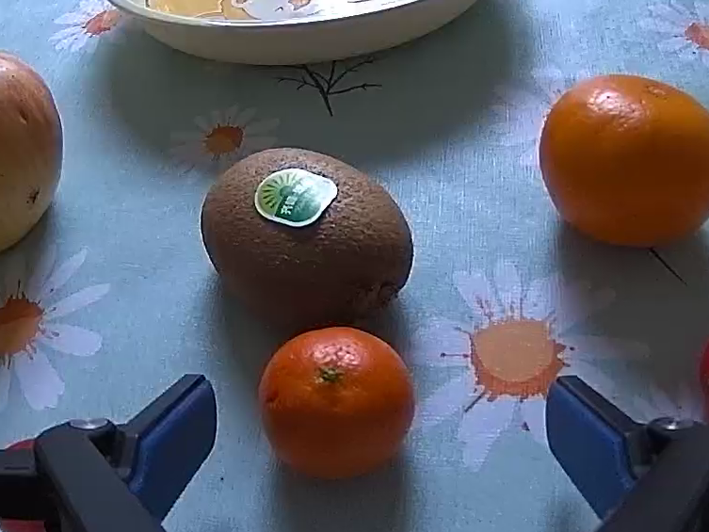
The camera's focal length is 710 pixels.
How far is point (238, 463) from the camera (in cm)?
16.9
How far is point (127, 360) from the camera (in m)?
0.191
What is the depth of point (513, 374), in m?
0.183
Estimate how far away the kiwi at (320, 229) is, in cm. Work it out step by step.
Real span ≈ 5.1 cm
Opposite edges: (220, 280), (390, 195)
Span in the image = √((390 − 220)² + (280 − 195)²) = 190 px
Distance from the camera = focal length × real span ÷ span in the image = 710 × 5.1 ÷ 190 = 19.1 cm
